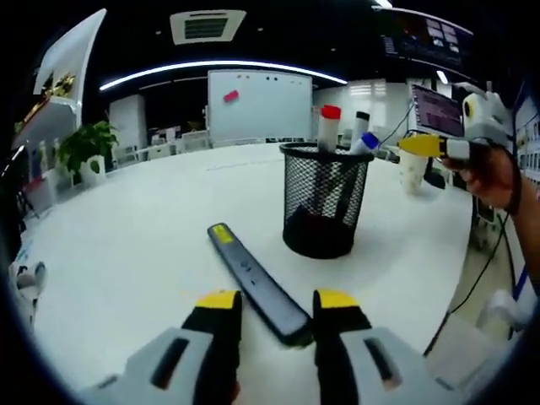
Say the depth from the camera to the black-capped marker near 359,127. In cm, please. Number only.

14.4

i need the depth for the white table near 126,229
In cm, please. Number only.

20.0

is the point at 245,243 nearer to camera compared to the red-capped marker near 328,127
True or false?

false

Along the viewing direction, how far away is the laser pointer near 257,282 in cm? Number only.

12.1

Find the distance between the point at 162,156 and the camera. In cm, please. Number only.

253.4

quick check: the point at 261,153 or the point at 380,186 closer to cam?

point at 380,186

